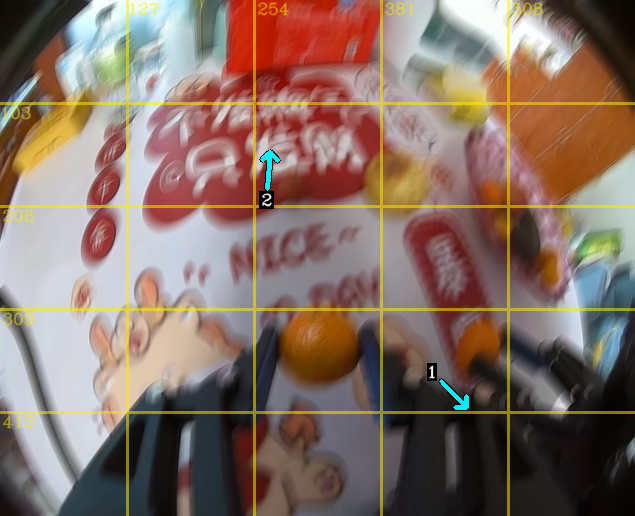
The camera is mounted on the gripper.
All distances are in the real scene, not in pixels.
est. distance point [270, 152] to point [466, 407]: 28 centimetres.
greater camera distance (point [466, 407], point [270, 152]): Point [270, 152].
